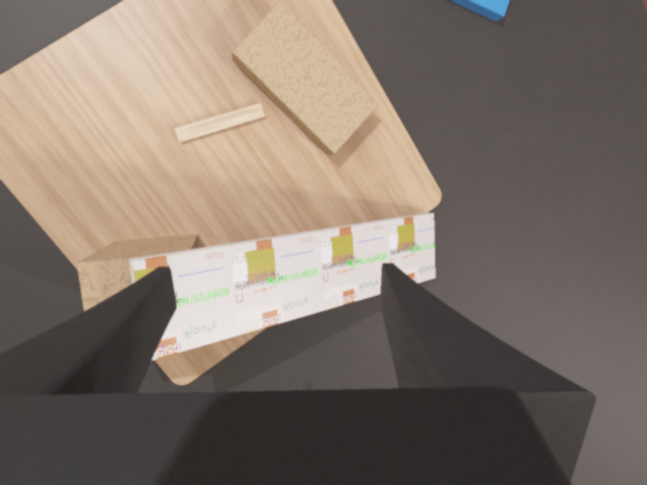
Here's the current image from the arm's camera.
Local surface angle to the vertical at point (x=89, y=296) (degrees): 90 degrees
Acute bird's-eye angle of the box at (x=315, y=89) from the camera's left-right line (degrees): 43 degrees
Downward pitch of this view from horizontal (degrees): 75 degrees
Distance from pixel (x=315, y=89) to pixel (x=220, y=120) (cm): 7 cm
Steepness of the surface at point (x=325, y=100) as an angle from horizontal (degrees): 0 degrees
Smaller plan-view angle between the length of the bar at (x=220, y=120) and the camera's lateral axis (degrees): 18 degrees
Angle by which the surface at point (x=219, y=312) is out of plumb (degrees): 66 degrees
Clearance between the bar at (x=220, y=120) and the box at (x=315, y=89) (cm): 1 cm
